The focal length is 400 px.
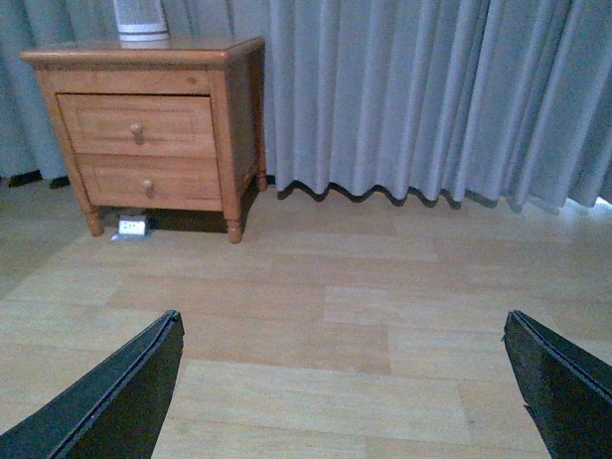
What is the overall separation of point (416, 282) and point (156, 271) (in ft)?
2.175

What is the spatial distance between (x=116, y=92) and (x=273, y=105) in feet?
1.425

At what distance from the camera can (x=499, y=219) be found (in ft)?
4.034

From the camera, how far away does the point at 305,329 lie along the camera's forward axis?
0.847 m

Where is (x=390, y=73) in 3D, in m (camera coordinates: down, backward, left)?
(-0.435, -1.104, -0.236)

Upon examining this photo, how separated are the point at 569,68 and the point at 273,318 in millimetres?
989

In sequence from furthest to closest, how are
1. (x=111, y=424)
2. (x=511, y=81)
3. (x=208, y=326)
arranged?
(x=511, y=81) → (x=208, y=326) → (x=111, y=424)

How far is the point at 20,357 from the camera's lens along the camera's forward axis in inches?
30.43

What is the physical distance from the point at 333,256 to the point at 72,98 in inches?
29.26

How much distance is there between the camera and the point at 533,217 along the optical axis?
1.235 metres

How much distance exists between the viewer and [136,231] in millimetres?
1151

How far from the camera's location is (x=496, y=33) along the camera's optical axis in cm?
98.3

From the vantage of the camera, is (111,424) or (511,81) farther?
(511,81)

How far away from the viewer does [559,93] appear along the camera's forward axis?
1.057 m

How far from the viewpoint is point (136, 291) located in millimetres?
946

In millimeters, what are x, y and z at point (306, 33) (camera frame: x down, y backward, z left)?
(-528, -1071, -1)

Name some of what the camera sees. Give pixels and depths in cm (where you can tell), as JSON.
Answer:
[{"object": "nightstand", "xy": [140, 54]}, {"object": "drawer", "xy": [136, 124], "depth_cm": 93.5}]

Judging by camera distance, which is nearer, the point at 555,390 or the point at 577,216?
the point at 555,390
